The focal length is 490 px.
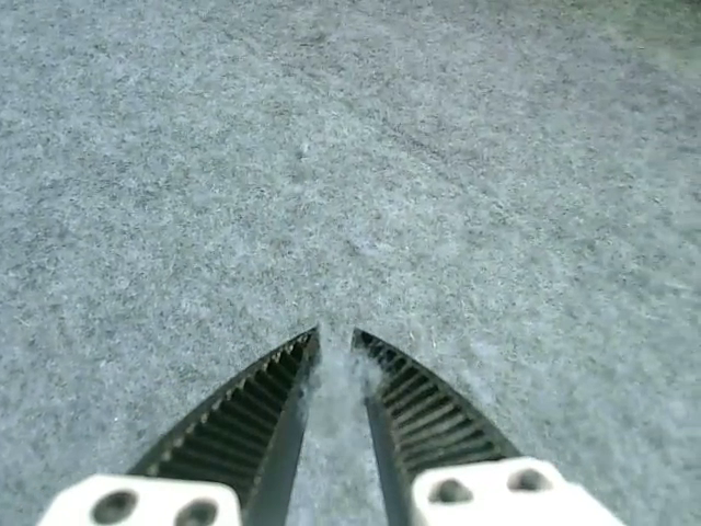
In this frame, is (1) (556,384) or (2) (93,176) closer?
(1) (556,384)

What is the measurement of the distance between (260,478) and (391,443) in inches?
1.02

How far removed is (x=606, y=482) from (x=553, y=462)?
1.8 centimetres

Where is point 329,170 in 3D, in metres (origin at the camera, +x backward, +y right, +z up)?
(-0.214, -0.009, 0.040)

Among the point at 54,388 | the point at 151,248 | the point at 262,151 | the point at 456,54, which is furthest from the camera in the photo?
the point at 456,54

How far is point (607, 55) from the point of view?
0.816ft

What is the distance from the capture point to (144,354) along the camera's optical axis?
0.18 metres

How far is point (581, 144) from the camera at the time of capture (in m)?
0.22

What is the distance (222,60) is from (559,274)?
182 millimetres

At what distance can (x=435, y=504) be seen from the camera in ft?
0.24

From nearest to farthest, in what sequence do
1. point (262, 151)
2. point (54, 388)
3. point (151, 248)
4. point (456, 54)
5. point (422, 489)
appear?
point (422, 489), point (54, 388), point (151, 248), point (262, 151), point (456, 54)

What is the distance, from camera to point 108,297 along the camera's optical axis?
186 mm

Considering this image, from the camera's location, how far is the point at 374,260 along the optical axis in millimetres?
196

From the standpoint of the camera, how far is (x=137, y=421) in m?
0.17

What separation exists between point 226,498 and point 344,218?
0.14 m

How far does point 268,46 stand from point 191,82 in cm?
4.3

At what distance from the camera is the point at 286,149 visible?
21.9 cm

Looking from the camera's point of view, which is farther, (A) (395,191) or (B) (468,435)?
(A) (395,191)

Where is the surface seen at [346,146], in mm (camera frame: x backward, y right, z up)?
(-220, -2, 52)

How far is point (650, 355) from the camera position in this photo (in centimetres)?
18.1

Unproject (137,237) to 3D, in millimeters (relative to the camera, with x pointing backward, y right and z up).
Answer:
(-198, -85, 10)

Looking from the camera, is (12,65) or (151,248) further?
(12,65)

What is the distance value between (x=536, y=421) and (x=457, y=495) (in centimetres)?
10.5
